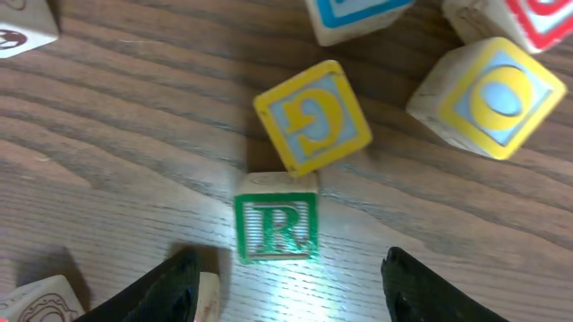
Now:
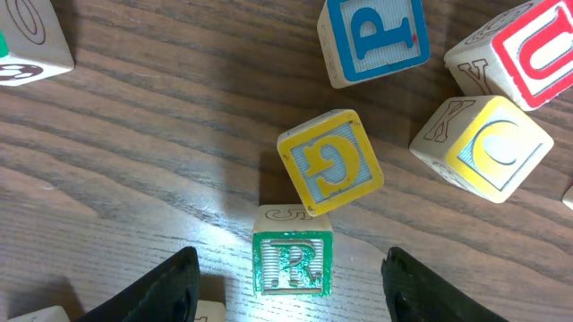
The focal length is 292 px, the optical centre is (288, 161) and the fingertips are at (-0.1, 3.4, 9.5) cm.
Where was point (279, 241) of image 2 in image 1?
[261, 203]
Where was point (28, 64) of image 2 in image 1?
[9, 30]
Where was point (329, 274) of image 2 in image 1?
[316, 239]
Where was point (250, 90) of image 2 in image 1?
[233, 52]
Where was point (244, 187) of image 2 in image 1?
[232, 154]
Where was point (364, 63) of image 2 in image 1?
[344, 7]
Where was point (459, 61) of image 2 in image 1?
[457, 6]
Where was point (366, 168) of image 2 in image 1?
[351, 124]
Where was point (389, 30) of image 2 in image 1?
out of view
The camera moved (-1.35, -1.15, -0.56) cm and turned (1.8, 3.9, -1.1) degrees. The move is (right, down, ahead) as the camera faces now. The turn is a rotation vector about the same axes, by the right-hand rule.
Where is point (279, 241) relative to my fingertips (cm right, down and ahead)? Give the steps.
Same point in image 1: (261, 203)
Lens distortion: small
Corrected for the turn = (261, 203) rotated by (-1.8, -3.9, 1.1) degrees = (240, 212)
Shift in x = 240 − 279 = -39 px
Pixels from centre = 240 − 288 = -48 px
Depth = (focal length × move right − pixels from centre × move ahead) / shift = (292 × (-1.35) − (-48) × (-0.56)) / (-39) = (-394.2 − 26.88) / (-39) = -421.08 / (-39) = 10.8 cm
Right of the camera = (x − centre x) × depth / focal length = (279 − 288) × 10.8 / 292 = -0.3 cm
Down from the camera = (y − centre y) × depth / focal length = (241 − 161) × 10.8 / 292 = 3.0 cm
From the fingertips = (right, down, depth) − fingertips = (-0.3, 3.0, 10.8) − (-0.1, 3.4, 9.5) = (-0.2, -0.4, 1.3) cm
Would the fingertips close on that exact spot? maybe
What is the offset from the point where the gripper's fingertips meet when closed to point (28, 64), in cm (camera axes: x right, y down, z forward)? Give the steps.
Same point in image 1: (9, 30)
Lens distortion: small
Corrected for the turn = (9, 30) rotated by (-1.8, -3.9, 1.1) degrees = (-24, 26)
Shift in x = -24 − 28 = -52 px
Pixels from centre = -24 − 288 = -312 px
Depth = (focal length × move right − pixels from centre × move ahead) / shift = (292 × (-1.35) − (-312) × (-0.56)) / (-52) = (-394.2 − 174.72) / (-52) = -568.92 / (-52) = 10.9 cm
Right of the camera ≈ -9.9 cm
Down from the camera ≈ -3.7 cm
From the fingertips = (right, down, depth) − fingertips = (-9.9, -3.7, 10.9) − (-0.1, 3.4, 9.5) = (-9.8, -7.1, 1.4) cm
Would the fingertips close on that exact spot? no
